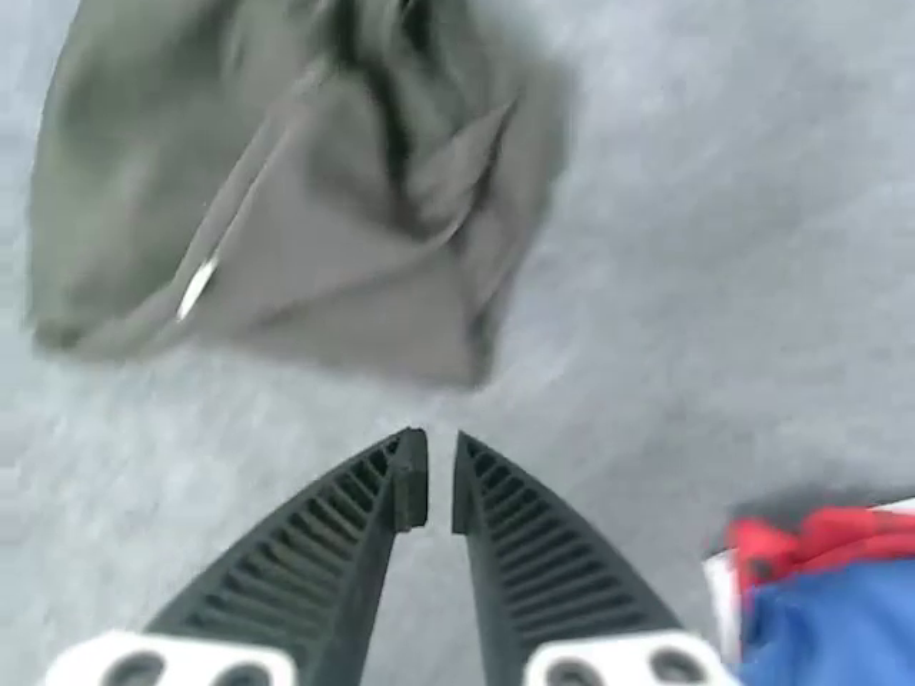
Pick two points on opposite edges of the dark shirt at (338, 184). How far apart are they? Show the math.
Physical span ≈ 19.1 cm
Opposite edges: (35, 163), (547, 200)
Span in pixels = √((547 − 35)² + (200 − 163)²) = 513 px
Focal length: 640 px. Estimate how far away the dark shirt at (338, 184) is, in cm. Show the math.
Depth = focal length × physical span / span in pixels = 640 × 19.1 / 513 = 23.8 cm
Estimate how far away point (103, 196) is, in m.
0.239
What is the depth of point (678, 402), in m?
0.273
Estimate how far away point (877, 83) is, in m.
0.267
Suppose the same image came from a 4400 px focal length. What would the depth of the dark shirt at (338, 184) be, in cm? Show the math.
Depth = focal length × physical span / span in pixels = 4400 × 19.1 / 513 = 163.8 cm
